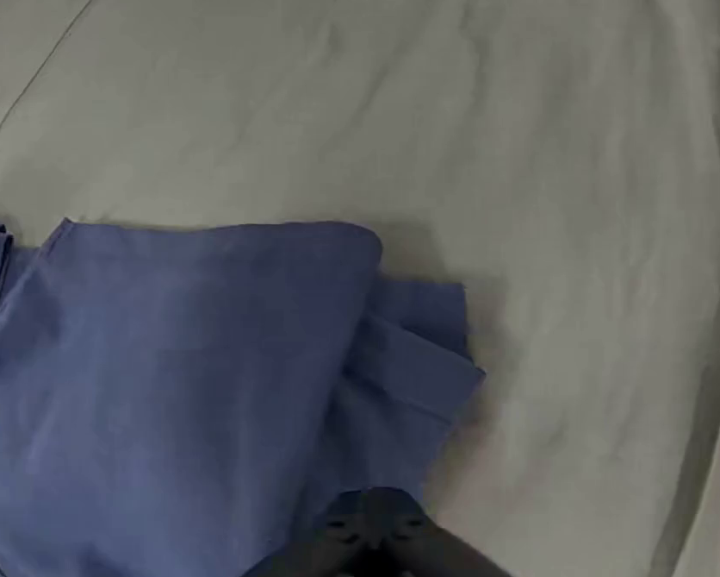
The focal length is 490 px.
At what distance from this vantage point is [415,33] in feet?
0.711

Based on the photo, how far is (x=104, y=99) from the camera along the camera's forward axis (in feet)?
0.892

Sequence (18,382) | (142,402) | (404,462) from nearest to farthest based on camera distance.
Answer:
(404,462) < (142,402) < (18,382)

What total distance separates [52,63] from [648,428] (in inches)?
17.92

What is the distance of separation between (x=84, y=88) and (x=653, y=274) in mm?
348

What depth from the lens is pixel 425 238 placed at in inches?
6.88

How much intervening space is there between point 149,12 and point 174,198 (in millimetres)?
195

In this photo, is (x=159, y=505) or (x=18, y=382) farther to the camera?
(x=18, y=382)

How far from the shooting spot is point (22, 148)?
284mm

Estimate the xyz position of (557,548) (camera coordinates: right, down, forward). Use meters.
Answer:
(0.059, 0.078, 0.126)

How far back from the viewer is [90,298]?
208mm

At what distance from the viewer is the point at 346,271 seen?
0.171 metres

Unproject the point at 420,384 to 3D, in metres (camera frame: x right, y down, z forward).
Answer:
(0.019, 0.031, 0.154)

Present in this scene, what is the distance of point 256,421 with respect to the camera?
0.523 ft

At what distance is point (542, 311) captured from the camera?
6.04 inches

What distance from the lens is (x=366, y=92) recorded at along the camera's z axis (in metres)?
0.210

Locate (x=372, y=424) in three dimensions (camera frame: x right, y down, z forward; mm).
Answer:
(4, 44, 156)

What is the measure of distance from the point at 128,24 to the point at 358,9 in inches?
7.54

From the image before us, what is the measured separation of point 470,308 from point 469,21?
145 mm

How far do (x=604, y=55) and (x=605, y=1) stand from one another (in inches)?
1.69

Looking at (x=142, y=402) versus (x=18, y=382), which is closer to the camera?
(x=142, y=402)

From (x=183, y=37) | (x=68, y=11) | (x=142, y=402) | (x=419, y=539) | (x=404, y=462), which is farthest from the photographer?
(x=68, y=11)

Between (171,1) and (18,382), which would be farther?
(171,1)
